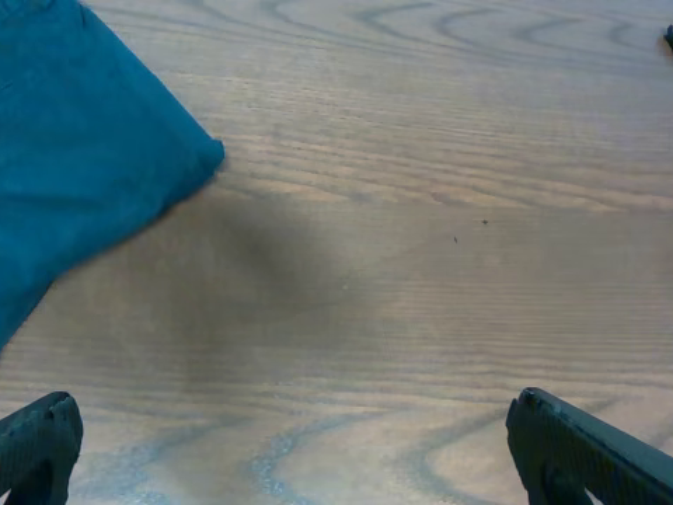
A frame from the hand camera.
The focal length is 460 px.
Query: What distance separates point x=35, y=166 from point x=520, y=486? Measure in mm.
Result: Approximately 415 millimeters
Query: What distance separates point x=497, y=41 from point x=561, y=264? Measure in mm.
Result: Approximately 288 millimeters
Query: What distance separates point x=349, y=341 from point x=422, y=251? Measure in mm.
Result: Approximately 108 millimeters
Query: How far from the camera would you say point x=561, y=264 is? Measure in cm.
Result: Approximately 44 centimeters
